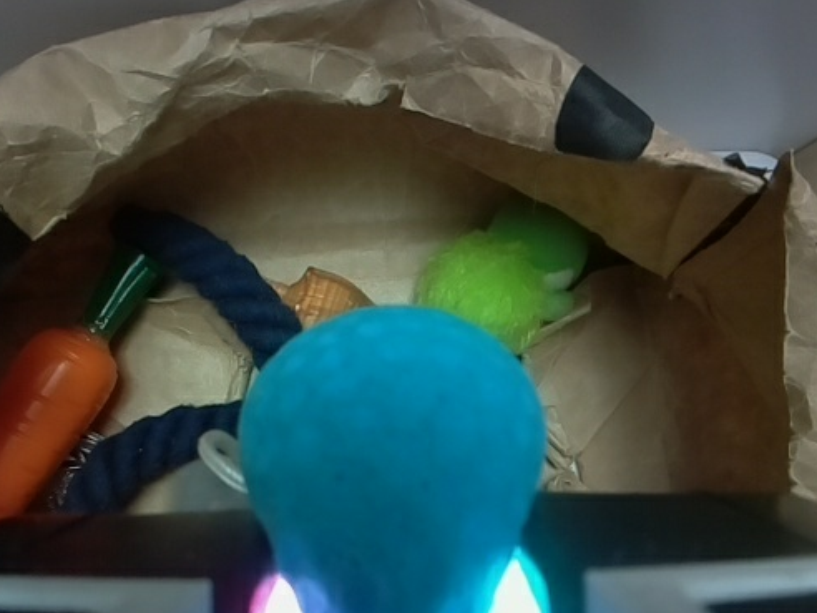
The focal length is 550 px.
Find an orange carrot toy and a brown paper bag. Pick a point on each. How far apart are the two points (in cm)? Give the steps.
Orange carrot toy: pixel (60, 379), depth ≈ 16.4 cm
Brown paper bag: pixel (341, 130), depth ≈ 16.6 cm
Difference across the image ≈ 11.5 cm
Depth difference = 16.6 - 16.4 = 0.2 cm
Total distance = √(difference across the image² + depth difference²) = √(11.5² + 0.2²) = 11.5 cm
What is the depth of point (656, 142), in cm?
11.1
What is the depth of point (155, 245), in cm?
17.7
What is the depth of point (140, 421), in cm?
17.8
